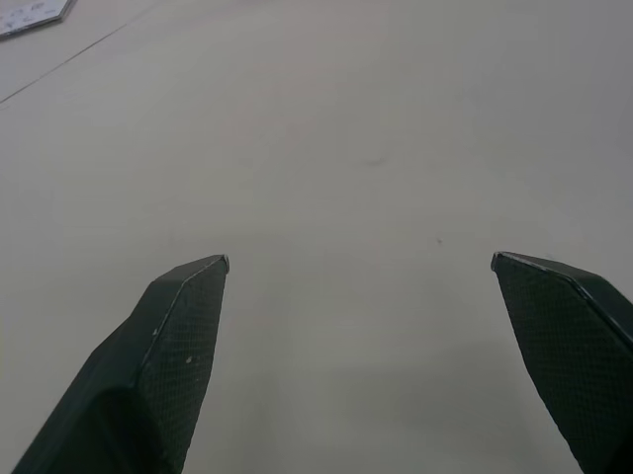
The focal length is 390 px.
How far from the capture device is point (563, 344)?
0.073 meters

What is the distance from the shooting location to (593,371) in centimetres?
6.6

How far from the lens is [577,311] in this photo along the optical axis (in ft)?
0.227

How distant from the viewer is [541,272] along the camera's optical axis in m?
0.080

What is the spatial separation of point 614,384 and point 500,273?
1.57 inches

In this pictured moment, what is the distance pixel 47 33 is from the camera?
0.369 metres

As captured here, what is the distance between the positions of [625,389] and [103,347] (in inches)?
3.20

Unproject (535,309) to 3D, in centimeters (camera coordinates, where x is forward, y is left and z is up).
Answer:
(8.3, -4.7, -1.5)

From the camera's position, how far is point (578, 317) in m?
0.069

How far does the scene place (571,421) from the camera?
2.79 inches

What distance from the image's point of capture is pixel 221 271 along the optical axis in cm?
9.6

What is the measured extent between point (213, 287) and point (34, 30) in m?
0.447

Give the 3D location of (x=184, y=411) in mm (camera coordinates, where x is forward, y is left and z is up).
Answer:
(69, 23, -31)

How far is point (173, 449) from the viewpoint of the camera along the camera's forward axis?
0.212ft

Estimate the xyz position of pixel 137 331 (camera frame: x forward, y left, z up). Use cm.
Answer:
(6.2, 2.8, -1.5)

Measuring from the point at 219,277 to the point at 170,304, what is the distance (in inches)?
1.09
